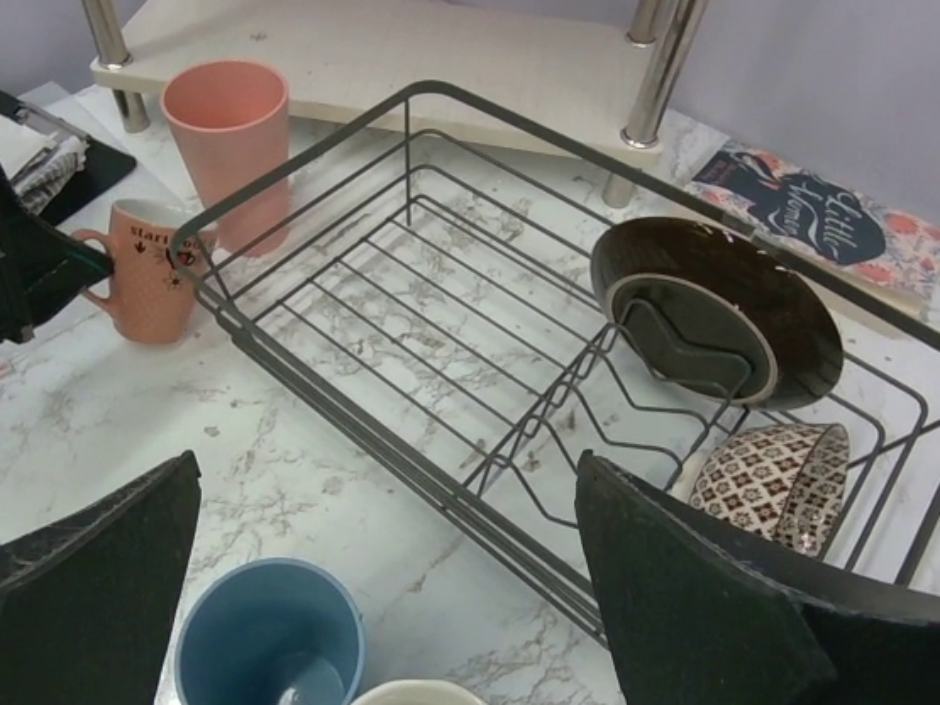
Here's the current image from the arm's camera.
**Question:** To push the salmon-pink tumbler off the nearer of the photo's left and right edges, which side of it do I poke, left or right?
[a] right [b] left
**Answer:** [a] right

**Question:** Someone directly in front of the camera, looking back at it, wants to face the salmon-pink tumbler. Should they turn left or right?
[a] right [b] left
**Answer:** [a] right

